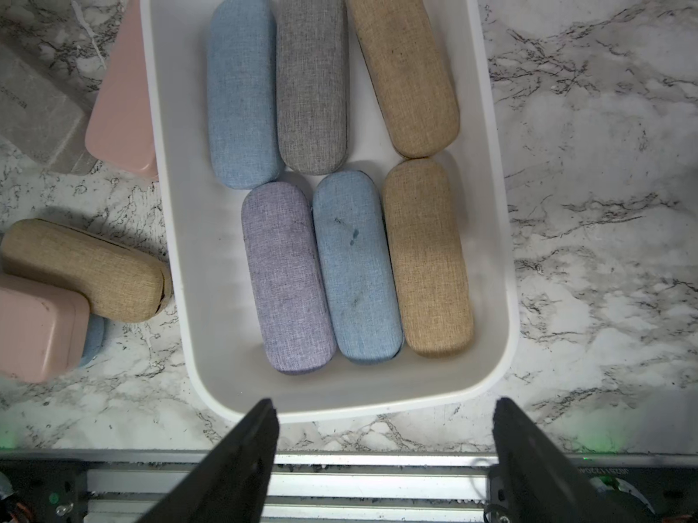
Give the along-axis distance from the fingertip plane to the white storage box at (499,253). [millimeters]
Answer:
~128mm
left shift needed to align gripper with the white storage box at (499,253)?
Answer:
no
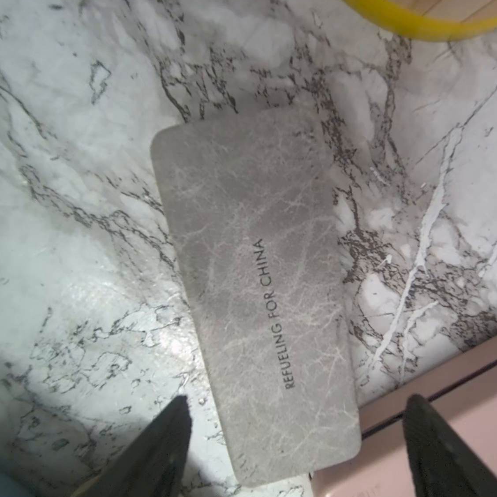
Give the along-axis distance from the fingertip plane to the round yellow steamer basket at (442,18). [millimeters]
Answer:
~91mm
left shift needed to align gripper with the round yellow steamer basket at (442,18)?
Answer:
no
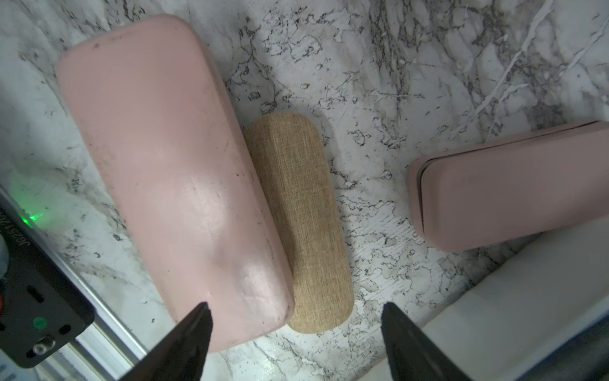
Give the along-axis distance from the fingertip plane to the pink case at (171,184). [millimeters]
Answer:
~25mm
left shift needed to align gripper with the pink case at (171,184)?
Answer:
yes
